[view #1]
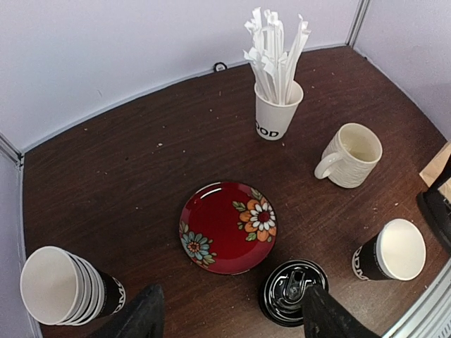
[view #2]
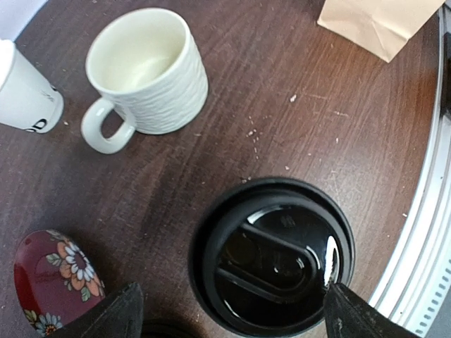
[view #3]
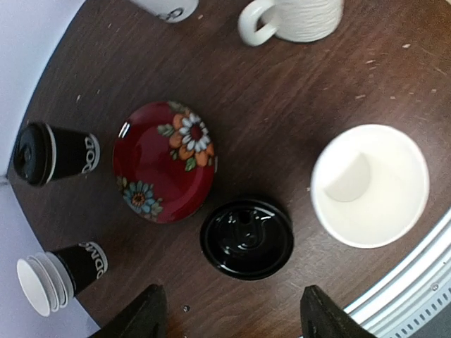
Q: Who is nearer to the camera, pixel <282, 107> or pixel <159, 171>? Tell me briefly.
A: Pixel <282, 107> is the nearer one.
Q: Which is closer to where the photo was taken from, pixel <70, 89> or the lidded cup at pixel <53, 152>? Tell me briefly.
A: The nearer one is the lidded cup at pixel <53, 152>.
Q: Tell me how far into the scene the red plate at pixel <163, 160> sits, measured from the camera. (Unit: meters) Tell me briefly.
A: 0.297 m or so.
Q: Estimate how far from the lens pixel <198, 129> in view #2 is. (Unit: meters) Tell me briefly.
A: That's 0.236 m.
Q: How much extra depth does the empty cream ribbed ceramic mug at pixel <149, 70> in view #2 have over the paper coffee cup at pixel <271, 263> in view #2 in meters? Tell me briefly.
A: That's about 0.118 m.
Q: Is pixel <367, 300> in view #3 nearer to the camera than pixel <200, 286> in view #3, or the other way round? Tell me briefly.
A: Pixel <367, 300> in view #3 is the nearer one.
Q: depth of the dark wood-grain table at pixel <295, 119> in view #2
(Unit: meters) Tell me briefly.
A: 0.236 m from the camera.
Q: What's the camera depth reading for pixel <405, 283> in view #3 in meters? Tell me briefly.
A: Looks like 0.231 m.
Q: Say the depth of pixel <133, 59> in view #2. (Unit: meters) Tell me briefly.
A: 0.208 m or so.
